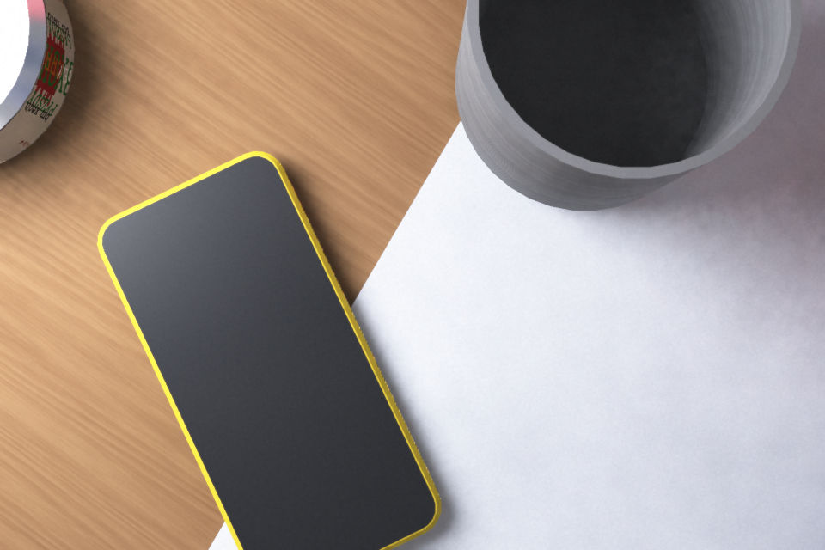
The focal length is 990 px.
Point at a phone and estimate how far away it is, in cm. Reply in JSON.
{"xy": [267, 364], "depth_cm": 33.6}
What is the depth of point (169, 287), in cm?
33.7
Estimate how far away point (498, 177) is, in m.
0.347
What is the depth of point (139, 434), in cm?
34.5
